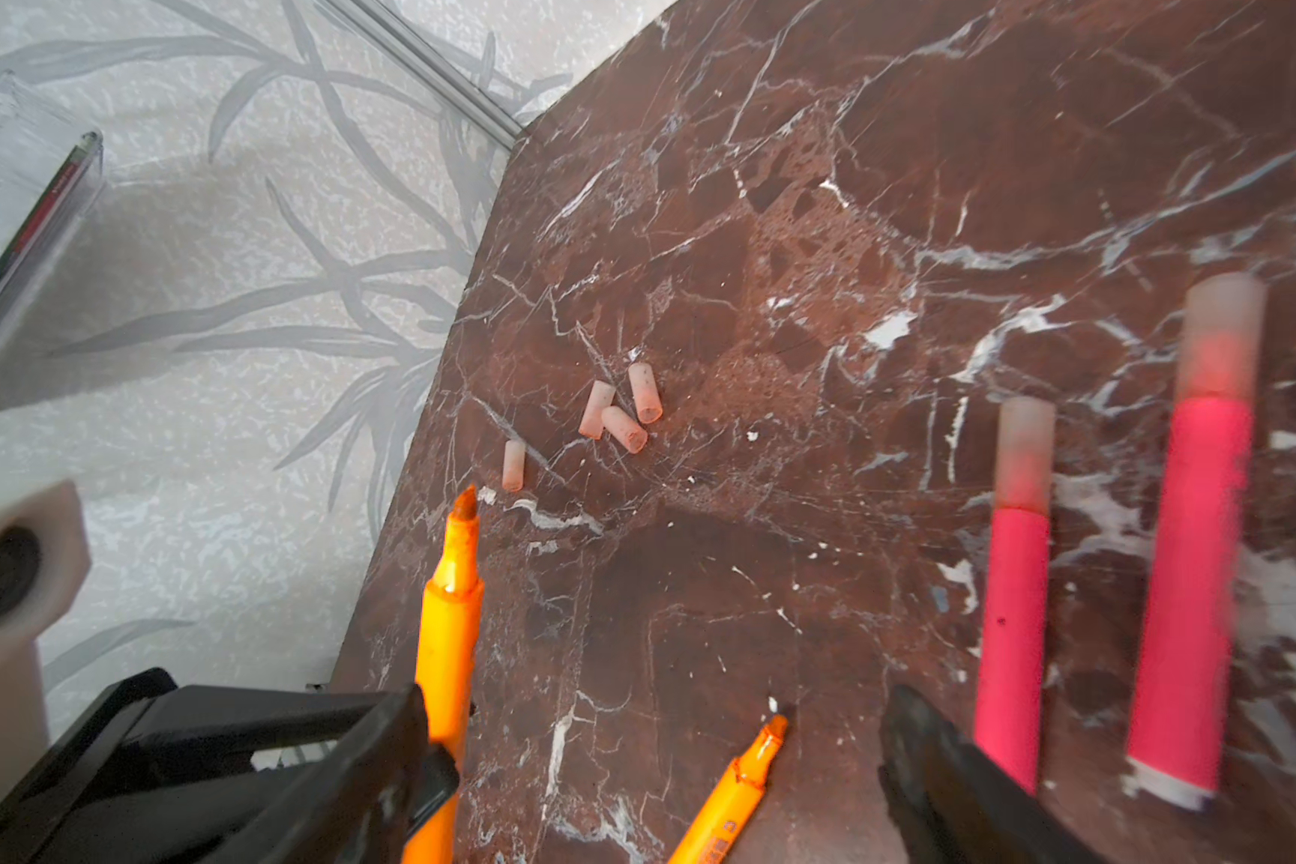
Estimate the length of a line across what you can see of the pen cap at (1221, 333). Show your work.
Actual span ≈ 3.4 cm
Endpoints: (1214, 395), (1229, 273)
Span in pixels = √((1229 − 1214)² + (395 − 273)²) = 123 px
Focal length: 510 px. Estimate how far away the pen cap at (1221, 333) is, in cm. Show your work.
Depth = focal length × actual span ÷ span in pixels = 510 × 3.4 ÷ 123 = 14.1 cm
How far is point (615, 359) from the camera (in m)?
0.367
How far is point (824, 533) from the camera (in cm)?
21.7
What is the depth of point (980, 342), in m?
0.199
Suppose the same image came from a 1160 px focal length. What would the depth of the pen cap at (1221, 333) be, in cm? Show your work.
Depth = focal length × actual span ÷ span in pixels = 1160 × 3.4 ÷ 123 = 32.1 cm
